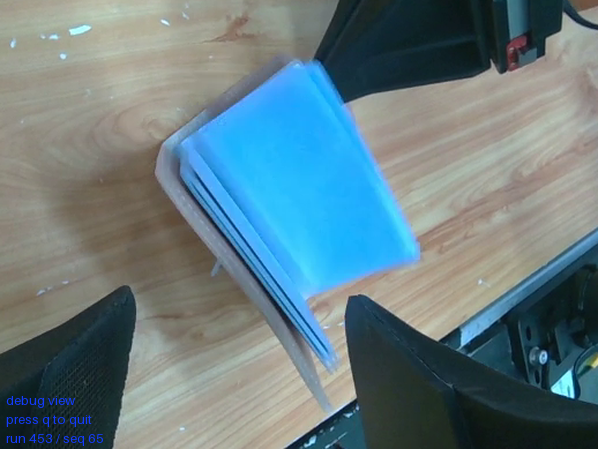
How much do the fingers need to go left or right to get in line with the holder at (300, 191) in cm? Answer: 2.4 centimetres to the right.
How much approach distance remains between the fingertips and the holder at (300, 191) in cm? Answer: Approx. 7.5 centimetres.
